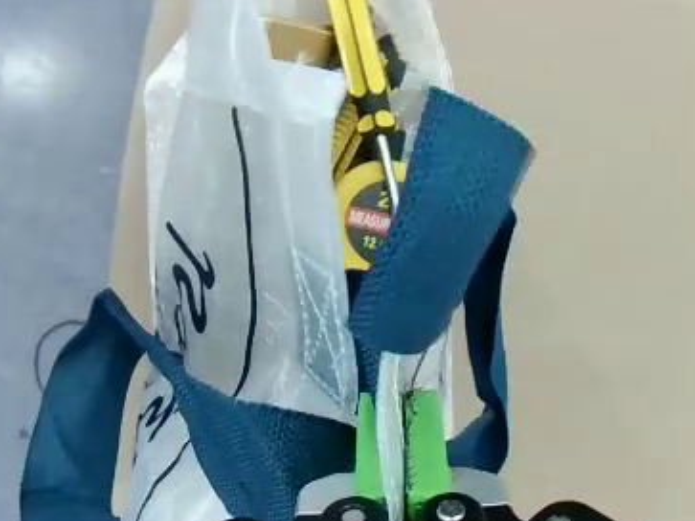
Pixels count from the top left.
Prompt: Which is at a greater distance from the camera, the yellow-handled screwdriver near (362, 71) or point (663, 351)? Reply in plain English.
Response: Point (663, 351) lies farther out.

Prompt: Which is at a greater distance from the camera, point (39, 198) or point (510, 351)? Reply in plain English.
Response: Point (39, 198) lies farther out.

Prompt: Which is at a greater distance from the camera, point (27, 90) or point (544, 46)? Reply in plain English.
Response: Point (27, 90) lies farther out.

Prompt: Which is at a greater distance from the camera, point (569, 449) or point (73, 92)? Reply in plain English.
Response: Point (73, 92) lies farther out.

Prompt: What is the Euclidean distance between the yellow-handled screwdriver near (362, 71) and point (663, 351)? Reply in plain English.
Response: My estimate is 36.6 cm.

